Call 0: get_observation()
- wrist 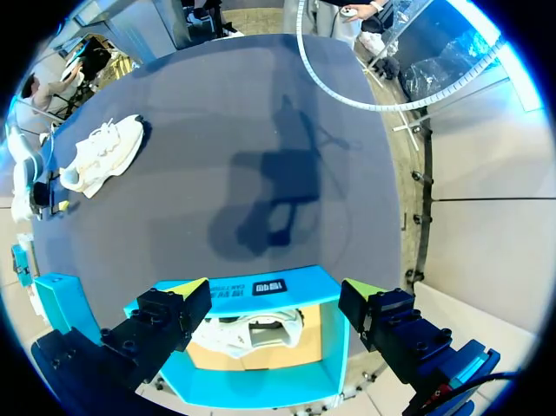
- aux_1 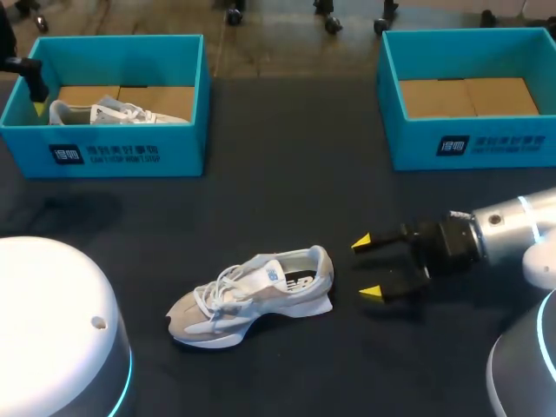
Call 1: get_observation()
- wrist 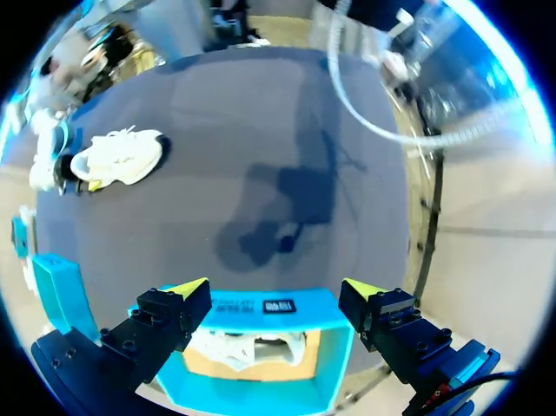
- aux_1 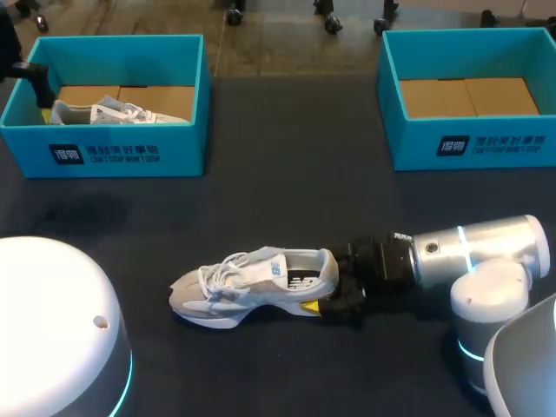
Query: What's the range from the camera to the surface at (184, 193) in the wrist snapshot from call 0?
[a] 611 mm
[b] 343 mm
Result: b
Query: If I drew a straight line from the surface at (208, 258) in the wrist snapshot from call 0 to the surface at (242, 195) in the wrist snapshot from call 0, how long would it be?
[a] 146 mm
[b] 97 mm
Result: a
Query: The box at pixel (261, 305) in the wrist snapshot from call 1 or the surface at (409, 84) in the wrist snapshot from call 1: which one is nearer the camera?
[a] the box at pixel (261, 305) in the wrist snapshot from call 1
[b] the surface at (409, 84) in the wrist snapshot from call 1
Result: a
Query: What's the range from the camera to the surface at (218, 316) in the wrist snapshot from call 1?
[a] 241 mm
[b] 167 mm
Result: a
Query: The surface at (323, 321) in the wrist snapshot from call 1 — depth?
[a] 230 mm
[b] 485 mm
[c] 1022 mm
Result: a
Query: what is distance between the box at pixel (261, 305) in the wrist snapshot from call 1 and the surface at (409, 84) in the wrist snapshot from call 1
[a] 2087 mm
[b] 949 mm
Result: a
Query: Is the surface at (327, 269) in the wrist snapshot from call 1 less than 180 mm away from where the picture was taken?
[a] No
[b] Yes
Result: a
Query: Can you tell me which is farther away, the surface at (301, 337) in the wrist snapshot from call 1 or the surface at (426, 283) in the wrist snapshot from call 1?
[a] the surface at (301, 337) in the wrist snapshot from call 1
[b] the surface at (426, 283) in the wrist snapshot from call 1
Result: b
